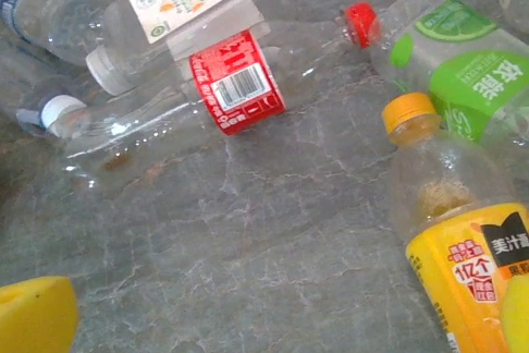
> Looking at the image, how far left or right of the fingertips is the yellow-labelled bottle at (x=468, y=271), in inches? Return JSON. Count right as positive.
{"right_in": 3.1}
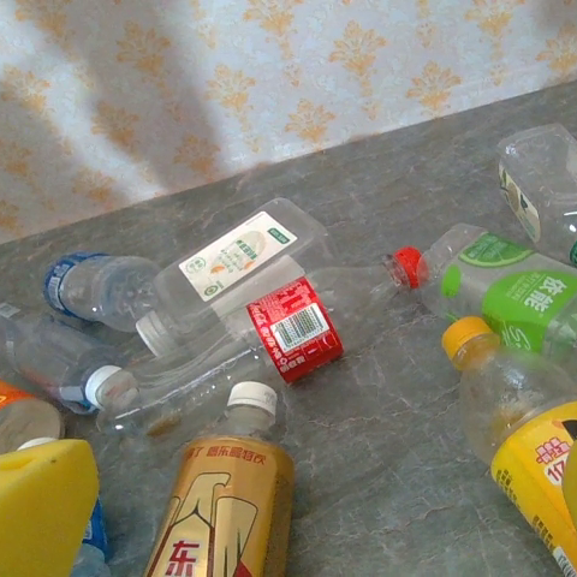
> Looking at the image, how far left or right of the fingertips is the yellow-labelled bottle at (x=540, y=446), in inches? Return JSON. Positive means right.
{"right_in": 3.7}
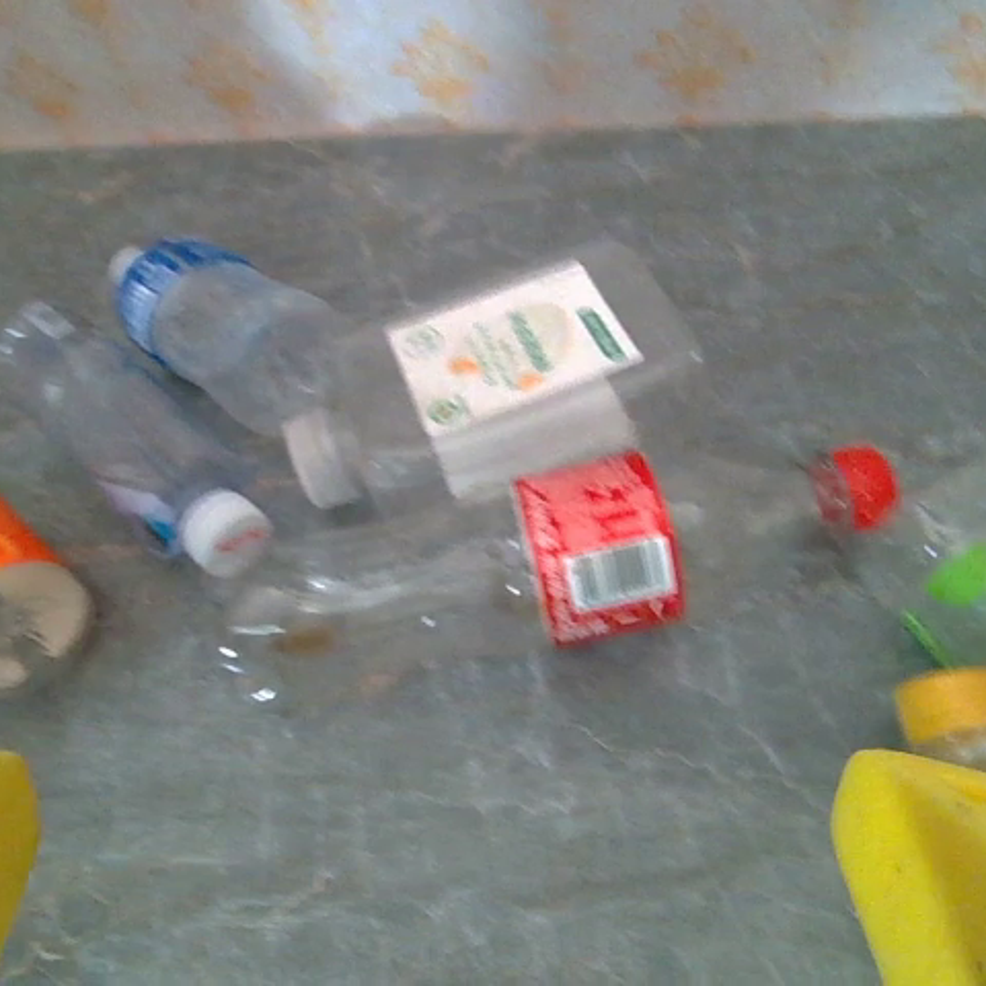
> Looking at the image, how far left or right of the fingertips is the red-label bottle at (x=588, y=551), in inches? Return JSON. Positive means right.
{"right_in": 2.0}
